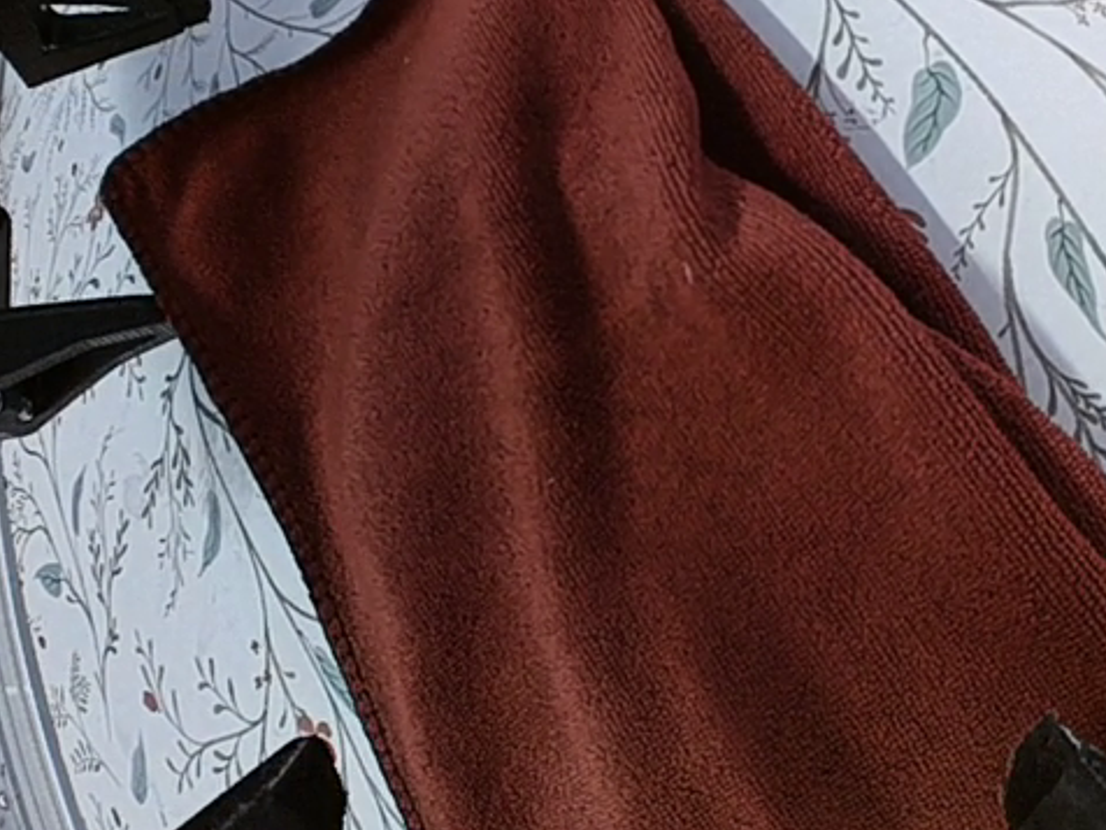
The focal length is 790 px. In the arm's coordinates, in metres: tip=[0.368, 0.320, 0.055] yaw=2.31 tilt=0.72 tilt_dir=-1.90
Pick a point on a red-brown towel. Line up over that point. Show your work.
Red-brown towel: at (705, 559)
Going straight down, the gripper lands at: (759, 722)
Gap right in the image ≈ -0.009 m
Gap up in the image ≈ 0.029 m
Image right, in the arm's axes = (cos(yaw), sin(yaw)) = (cos(2.31), sin(2.31)) = (-0.674, 0.739)
Image up, in the arm's axes = (-sin(yaw), cos(yaw)) = (-0.739, -0.674)
Move = gap right * image right + gap up * image up = -0.009 * (-0.674, 0.739) + 0.029 * (-0.739, -0.674) = (-0.015, -0.026) m
Target = tip + move = (0.368, 0.320) + (-0.015, -0.026) = (0.353, 0.294) m
Distance to move = sqrt((-0.015)^2 + (-0.026)^2) = 0.030 m
Already lined up (within 0.02 m)? 0.030 >= 0.02, so no
